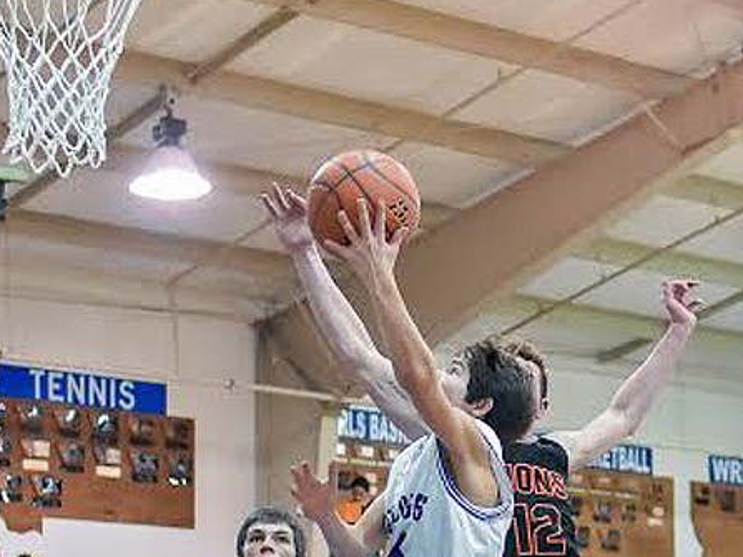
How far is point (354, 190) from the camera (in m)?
6.29
